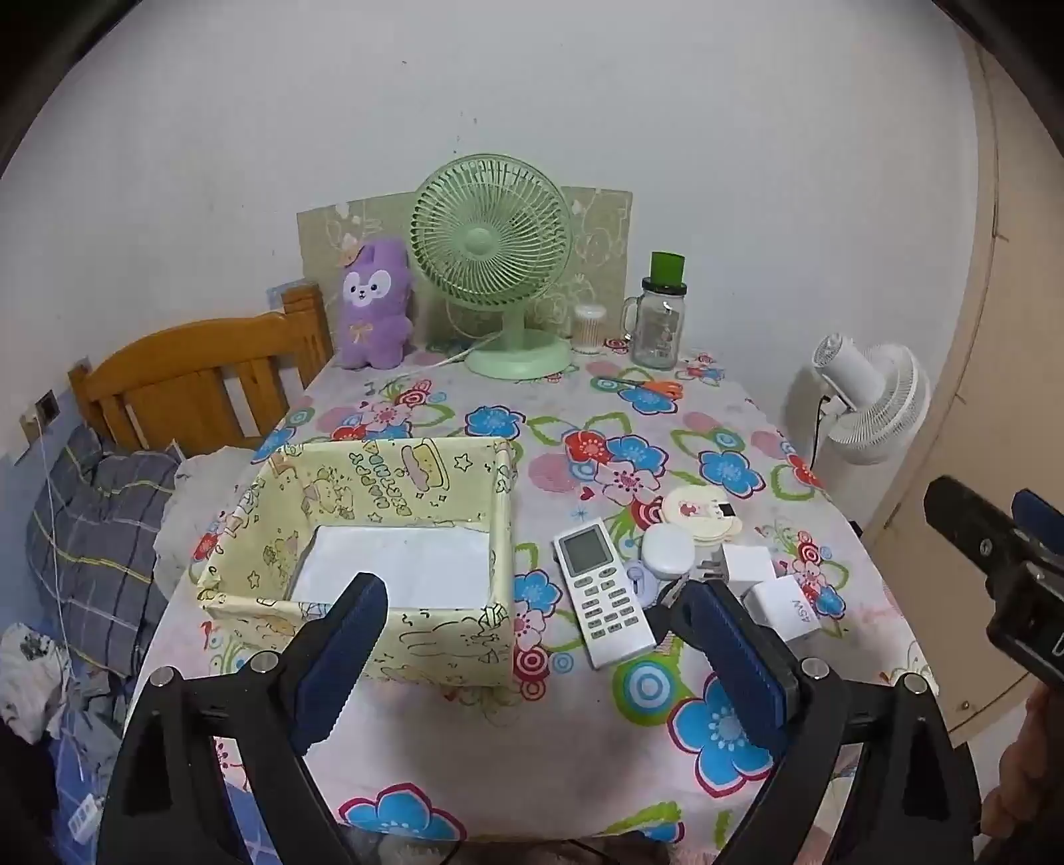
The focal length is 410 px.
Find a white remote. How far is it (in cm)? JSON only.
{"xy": [615, 629], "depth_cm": 25.4}
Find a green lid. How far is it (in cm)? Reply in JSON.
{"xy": [666, 265], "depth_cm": 53.3}
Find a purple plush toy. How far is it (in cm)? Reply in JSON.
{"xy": [374, 325], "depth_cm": 58.9}
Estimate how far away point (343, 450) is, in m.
0.300
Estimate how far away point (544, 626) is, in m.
0.282
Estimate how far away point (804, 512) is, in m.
0.371
